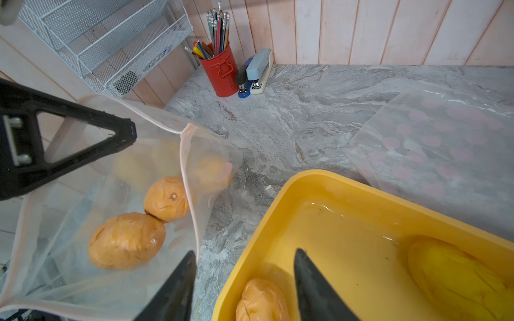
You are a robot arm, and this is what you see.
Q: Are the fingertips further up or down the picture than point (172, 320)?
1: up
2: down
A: 1
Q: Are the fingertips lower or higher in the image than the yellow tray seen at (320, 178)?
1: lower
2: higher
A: 1
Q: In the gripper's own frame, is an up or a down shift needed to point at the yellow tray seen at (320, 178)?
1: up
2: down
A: 2
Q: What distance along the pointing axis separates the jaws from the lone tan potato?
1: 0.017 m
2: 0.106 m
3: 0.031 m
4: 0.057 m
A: 4
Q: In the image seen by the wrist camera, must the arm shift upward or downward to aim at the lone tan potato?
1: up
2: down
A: 2
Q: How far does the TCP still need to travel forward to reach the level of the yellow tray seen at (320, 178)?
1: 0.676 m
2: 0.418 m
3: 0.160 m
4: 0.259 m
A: 3
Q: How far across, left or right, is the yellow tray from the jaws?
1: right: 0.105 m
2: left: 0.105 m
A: 1
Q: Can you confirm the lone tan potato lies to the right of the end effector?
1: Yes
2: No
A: 1
